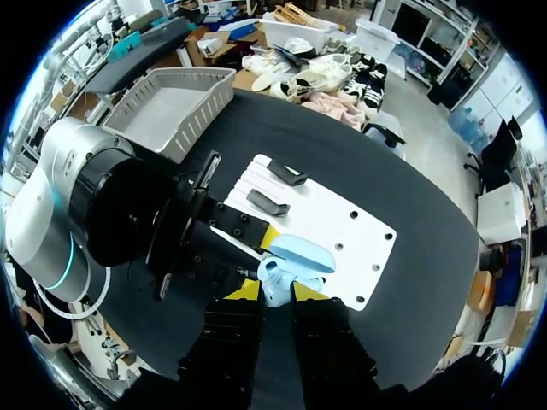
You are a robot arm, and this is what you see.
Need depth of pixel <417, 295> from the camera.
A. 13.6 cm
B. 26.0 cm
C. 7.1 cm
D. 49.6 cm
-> B. 26.0 cm
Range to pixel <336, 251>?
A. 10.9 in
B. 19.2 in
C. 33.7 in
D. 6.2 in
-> A. 10.9 in
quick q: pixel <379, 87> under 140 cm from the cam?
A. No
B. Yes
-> B. Yes
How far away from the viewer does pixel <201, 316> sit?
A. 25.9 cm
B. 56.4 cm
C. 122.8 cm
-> A. 25.9 cm
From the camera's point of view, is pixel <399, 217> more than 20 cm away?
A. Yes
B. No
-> A. Yes
